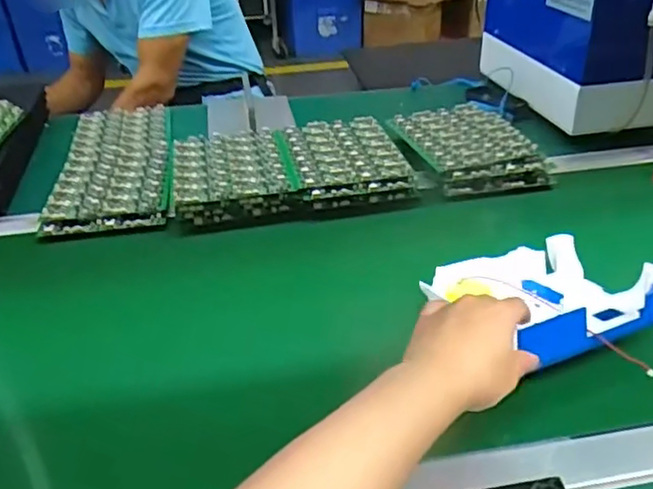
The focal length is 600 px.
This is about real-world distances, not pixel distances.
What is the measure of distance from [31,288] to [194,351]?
0.319m

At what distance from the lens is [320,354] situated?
1171 millimetres

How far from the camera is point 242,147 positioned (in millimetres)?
823

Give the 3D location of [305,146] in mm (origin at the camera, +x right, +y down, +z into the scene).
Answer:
(-28, -133, 814)

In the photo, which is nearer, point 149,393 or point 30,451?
point 30,451

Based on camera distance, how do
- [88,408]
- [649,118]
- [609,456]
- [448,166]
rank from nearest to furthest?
[609,456] < [448,166] < [649,118] < [88,408]

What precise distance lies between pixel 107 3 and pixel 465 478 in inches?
45.42

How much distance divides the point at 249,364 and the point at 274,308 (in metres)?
0.116

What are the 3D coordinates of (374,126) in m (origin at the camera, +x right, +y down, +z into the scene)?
(0.070, -0.172, 0.870)

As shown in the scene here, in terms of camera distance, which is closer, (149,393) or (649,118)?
(649,118)

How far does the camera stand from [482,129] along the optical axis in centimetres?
85.5

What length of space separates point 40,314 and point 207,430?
37.5 cm

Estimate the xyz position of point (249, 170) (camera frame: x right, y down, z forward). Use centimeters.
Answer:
(-9.8, -9.4, 76.3)

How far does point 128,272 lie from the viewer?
0.981 metres

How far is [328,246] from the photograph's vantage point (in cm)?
114.6

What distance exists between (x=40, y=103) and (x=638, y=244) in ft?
3.285

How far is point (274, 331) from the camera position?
1150mm

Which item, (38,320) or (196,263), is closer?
(38,320)

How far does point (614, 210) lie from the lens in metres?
1.008

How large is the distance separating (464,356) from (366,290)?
793 millimetres

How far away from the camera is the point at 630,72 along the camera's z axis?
2.653ft

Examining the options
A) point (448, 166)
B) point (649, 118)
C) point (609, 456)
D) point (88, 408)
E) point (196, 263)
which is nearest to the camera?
point (609, 456)

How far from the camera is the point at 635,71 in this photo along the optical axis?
2.644ft
